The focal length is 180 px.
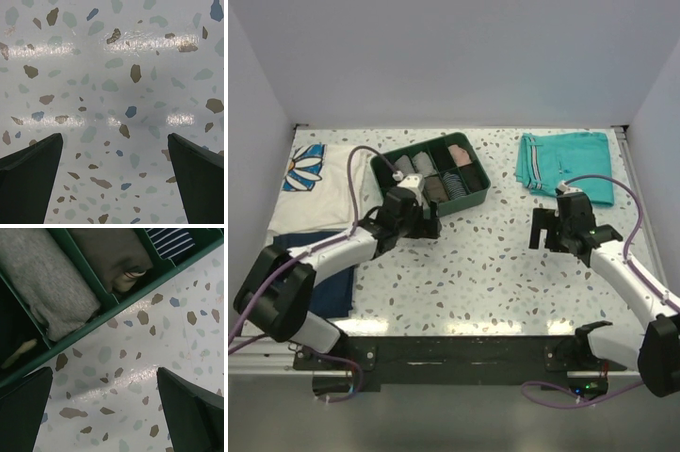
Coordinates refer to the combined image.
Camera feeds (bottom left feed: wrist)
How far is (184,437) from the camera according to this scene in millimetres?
94

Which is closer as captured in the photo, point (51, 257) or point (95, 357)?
point (51, 257)

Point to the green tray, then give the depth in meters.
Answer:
(115, 305), 0.141 meters

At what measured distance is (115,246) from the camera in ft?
0.484

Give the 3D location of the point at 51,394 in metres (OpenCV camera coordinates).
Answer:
(-0.067, 0.060, 0.199)

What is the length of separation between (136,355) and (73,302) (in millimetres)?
107

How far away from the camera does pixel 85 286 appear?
6.28 inches

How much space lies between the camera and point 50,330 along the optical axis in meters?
0.154

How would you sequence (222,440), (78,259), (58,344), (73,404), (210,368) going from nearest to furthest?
(222,440) → (58,344) → (78,259) → (73,404) → (210,368)

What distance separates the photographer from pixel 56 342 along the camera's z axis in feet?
0.506

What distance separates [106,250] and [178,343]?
15.1 cm

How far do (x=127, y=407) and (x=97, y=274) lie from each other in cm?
15.7

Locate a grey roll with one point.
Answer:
(41,279)

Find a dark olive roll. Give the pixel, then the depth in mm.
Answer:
(111, 256), 147 mm

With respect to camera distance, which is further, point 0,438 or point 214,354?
point 214,354

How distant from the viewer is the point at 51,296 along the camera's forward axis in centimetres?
15.5

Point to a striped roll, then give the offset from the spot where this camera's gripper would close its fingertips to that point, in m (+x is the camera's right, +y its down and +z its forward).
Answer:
(169, 239), offset (0.060, -0.118, 0.019)

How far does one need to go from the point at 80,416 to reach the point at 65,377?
0.049 m

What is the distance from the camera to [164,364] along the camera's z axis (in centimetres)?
23.3

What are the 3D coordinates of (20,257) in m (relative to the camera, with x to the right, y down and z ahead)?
(-0.074, -0.066, 0.148)

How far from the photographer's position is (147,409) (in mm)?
227
